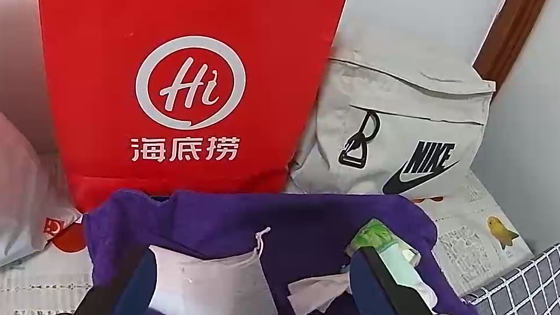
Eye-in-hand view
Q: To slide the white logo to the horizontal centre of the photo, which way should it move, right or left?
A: right
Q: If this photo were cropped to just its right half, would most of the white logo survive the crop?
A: no
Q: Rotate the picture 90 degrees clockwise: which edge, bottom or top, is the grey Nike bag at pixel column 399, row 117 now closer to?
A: bottom
